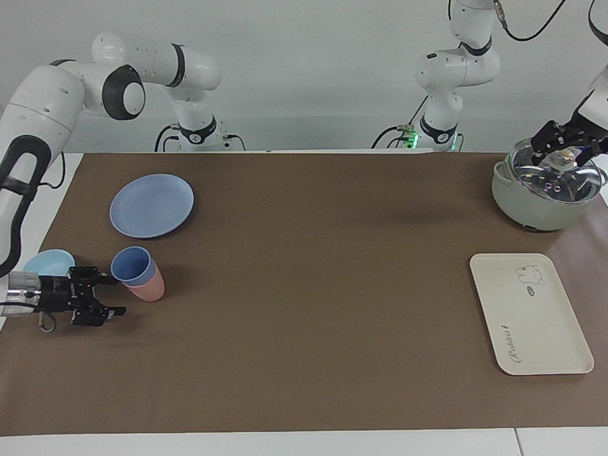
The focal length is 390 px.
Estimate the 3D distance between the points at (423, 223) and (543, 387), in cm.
48.0
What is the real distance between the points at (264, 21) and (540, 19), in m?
1.11
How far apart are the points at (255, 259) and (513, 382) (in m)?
0.66
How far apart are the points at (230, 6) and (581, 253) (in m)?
1.44
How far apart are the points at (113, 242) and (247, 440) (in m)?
0.62
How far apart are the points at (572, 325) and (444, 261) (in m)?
0.32
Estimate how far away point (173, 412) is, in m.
0.80
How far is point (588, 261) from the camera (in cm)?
103.3
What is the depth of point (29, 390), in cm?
81.8
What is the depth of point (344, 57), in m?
1.66
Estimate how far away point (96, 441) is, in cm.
76.8
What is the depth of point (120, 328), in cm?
90.2
